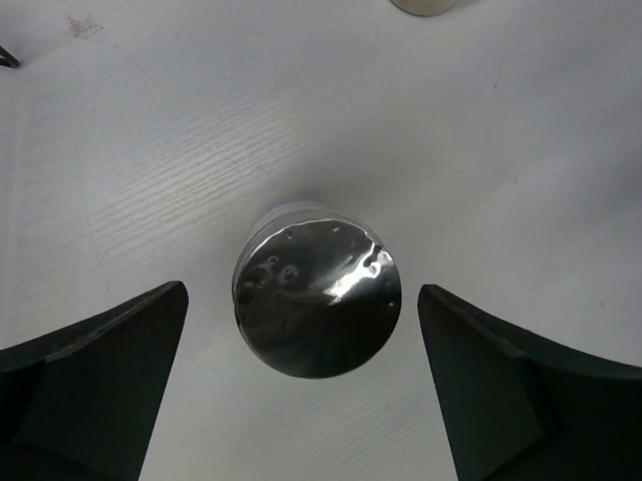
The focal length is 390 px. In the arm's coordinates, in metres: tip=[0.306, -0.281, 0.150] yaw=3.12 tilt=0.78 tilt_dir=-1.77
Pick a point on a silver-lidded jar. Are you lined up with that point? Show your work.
Silver-lidded jar: at (317, 285)
Where the gripper would land if lowered vertically: (302, 291)
Error right in the picture ≈ 0.003 m
Error up in the picture ≈ 0.006 m
Picture right, in the arm's axes = (cos(yaw), sin(yaw)) = (cos(3.12), sin(3.12)) = (-1.000, 0.022)
Picture up, in the arm's axes = (-sin(yaw), cos(yaw)) = (-0.022, -1.000)
Move = error right · picture right + error up · picture up = 0.003 · (-1.000, 0.022) + 0.006 · (-0.022, -1.000) = (-0.003, -0.006) m
Goal = tip + move = (0.306, -0.281) + (-0.003, -0.006) = (0.303, -0.287) m
Length of the move = √((-0.003)² + (-0.006)²) = 0.007 m
Lined up (within 0.02 m)? 0.007 < 0.02, so yes
